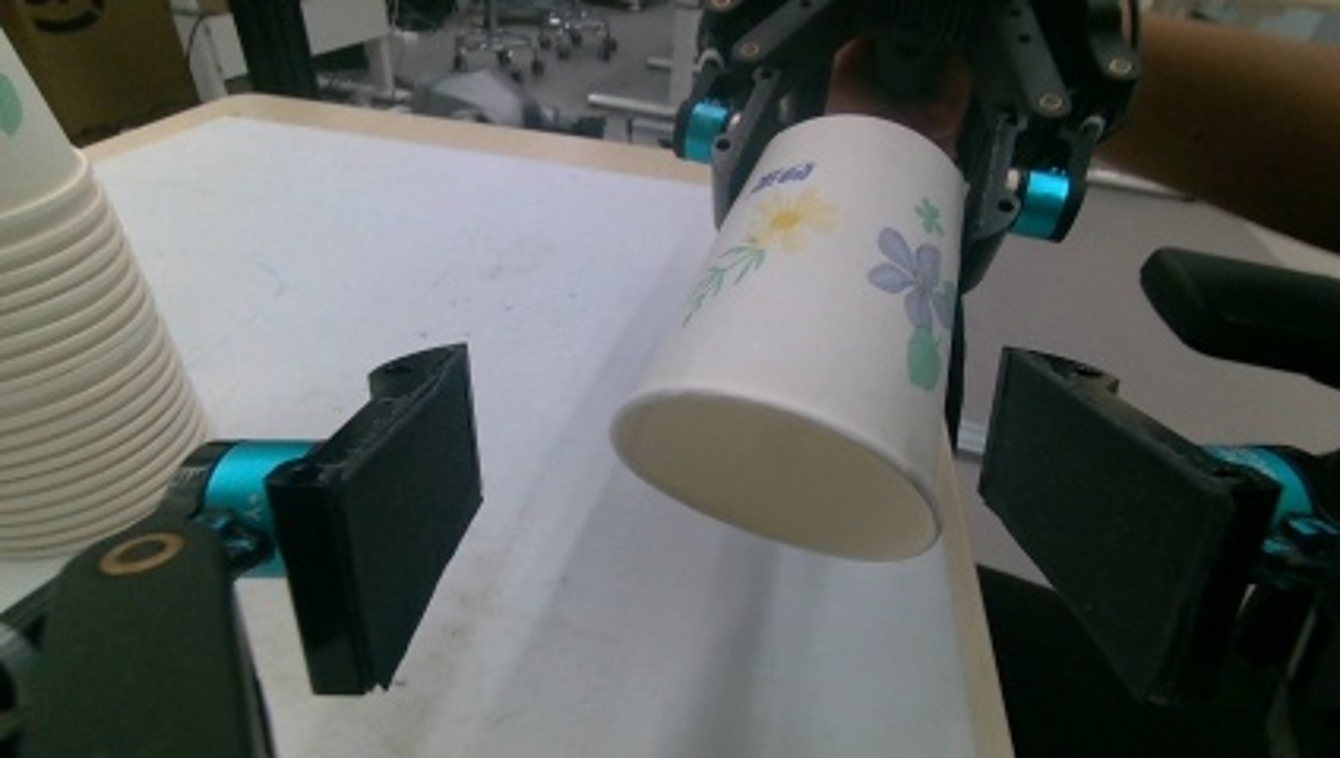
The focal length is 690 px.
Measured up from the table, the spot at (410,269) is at 0.0 in.
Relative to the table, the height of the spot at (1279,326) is 1.6 in.
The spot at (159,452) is 0.8 in above the table.
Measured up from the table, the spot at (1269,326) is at 1.6 in.
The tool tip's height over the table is 4.2 in.
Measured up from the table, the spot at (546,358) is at 0.0 in.
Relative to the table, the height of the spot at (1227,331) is 1.4 in.
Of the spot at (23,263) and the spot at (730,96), the spot at (23,263) is lower.
